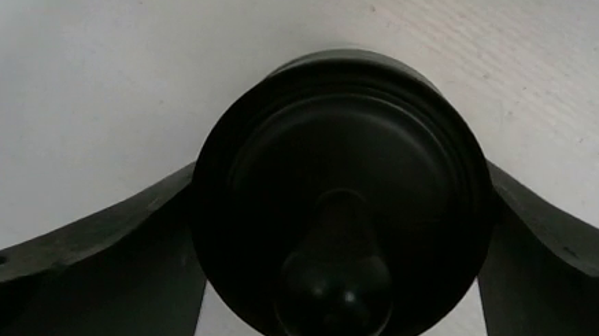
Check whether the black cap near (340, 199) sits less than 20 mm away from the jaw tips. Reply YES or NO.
NO
